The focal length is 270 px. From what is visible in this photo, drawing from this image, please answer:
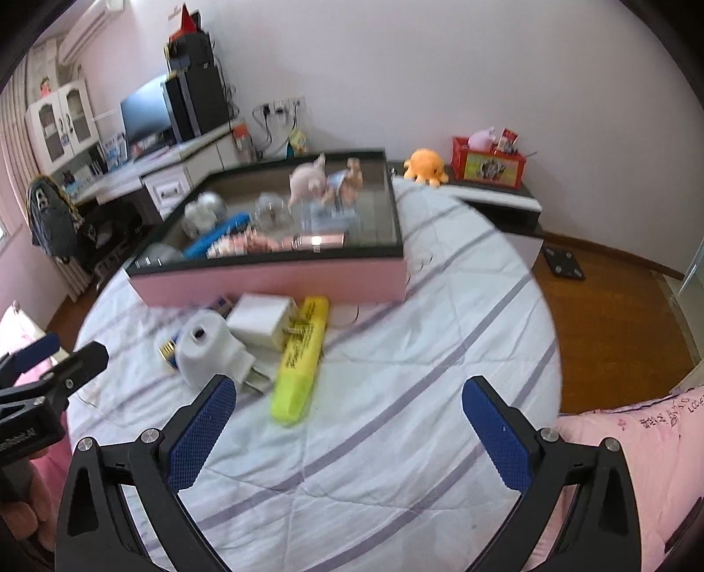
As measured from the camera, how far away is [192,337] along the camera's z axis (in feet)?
0.515

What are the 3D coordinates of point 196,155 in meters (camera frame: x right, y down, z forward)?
(-0.656, -0.640, 0.926)

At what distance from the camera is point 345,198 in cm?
26.3

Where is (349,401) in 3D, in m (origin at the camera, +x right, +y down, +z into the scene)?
(0.002, 0.066, 0.170)

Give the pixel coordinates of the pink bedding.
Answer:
(638, 440)

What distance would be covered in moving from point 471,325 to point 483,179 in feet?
3.696

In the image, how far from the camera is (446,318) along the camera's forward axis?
20.6 cm

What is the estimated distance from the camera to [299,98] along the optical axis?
106.6cm

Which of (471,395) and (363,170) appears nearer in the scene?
(471,395)

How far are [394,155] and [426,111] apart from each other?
294mm

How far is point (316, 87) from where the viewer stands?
101.1 cm

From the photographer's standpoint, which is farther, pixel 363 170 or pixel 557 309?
pixel 557 309

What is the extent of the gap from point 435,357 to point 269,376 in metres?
0.121

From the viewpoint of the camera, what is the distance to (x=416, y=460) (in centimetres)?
13.8

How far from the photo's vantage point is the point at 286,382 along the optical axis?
172 millimetres

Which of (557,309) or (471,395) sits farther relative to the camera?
(557,309)

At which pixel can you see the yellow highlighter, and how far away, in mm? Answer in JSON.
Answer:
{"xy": [299, 357], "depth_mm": 184}

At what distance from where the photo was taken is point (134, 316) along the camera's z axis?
24.3cm

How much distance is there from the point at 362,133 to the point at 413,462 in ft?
4.577
